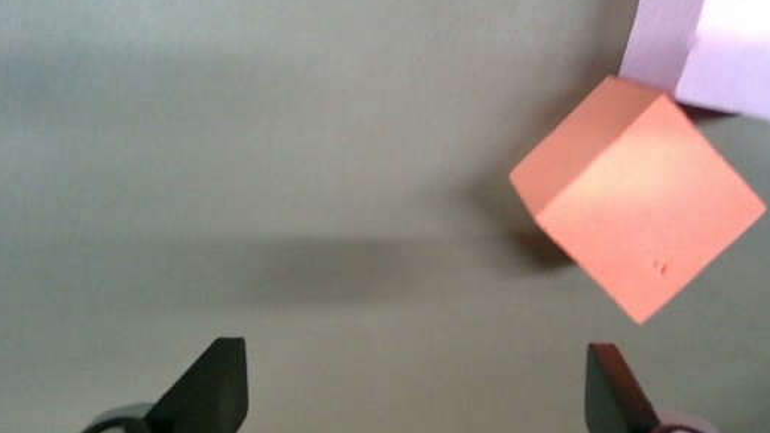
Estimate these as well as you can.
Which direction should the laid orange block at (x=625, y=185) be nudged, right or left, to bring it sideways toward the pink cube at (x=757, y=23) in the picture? Right
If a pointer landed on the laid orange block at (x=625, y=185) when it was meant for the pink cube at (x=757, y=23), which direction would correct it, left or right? Right
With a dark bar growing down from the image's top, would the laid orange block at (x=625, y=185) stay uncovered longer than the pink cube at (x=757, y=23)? Yes
